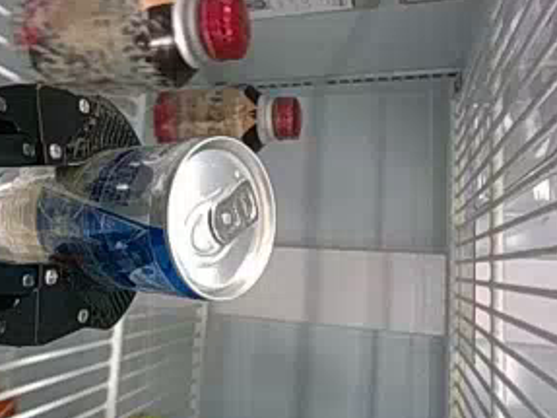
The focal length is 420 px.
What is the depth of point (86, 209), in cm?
13.8
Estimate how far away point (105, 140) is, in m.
0.16
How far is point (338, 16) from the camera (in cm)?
35.9
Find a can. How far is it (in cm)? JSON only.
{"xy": [154, 216], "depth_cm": 12.0}
